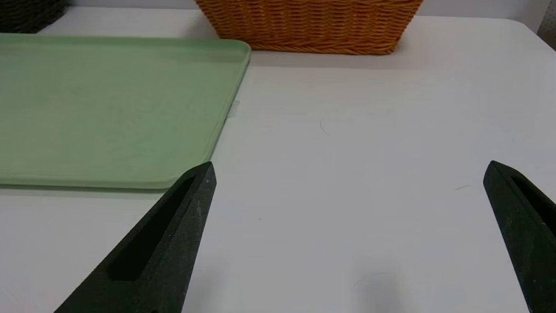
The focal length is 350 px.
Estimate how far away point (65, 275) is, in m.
0.208
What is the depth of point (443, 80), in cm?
39.9
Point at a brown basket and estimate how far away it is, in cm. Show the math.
Location: (333, 21)
Endpoints: (210, 22), (409, 22)
Apparent span = 409 − 210 = 199 px
True span ≈ 23.5 cm
Distance = focal length × true span / apparent span = 350 × 23.5 / 199 = 41.3 cm
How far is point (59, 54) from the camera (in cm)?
42.6
